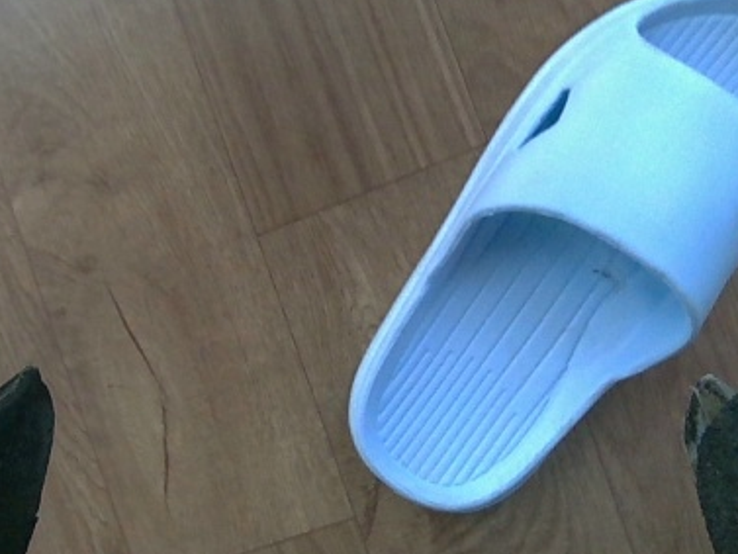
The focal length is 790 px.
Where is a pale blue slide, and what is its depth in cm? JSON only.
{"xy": [664, 136], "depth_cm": 26.4}
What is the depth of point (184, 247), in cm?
34.7
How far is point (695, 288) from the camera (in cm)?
25.1
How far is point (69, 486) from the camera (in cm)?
36.0
